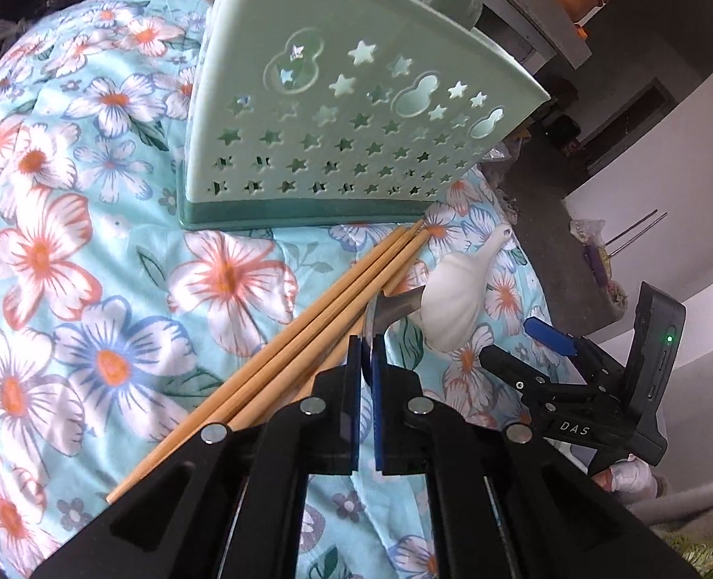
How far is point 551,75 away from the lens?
3.182 m

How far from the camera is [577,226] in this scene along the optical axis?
6.796 ft

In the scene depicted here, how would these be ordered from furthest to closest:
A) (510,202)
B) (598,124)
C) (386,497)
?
1. (598,124)
2. (510,202)
3. (386,497)

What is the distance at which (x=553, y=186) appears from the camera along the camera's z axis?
2316mm

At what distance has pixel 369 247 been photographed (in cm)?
20.2

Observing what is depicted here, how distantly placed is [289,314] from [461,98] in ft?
0.462

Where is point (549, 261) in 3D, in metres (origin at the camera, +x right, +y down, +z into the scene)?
(1.094, -0.145, 1.553)

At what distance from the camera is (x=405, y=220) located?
0.236 meters

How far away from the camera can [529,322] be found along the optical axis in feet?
0.871

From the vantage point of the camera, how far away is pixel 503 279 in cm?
26.8

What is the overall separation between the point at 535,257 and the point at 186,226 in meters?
1.681

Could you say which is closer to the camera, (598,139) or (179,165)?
(179,165)

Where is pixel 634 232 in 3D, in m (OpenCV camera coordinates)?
(2.155, -0.393, 1.716)

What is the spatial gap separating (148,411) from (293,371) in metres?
0.070

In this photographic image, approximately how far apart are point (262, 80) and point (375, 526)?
0.664ft

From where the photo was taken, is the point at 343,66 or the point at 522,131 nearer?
the point at 343,66

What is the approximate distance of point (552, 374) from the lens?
0.832ft

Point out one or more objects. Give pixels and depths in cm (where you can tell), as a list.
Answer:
- white rice scoop [450, 300]: 19.2 cm
- green utensil holder [344, 136]: 13.5 cm
- wooden chopsticks [282, 341]: 14.9 cm
- floral quilt [82, 259]
- metal spoon [390, 308]: 17.0 cm
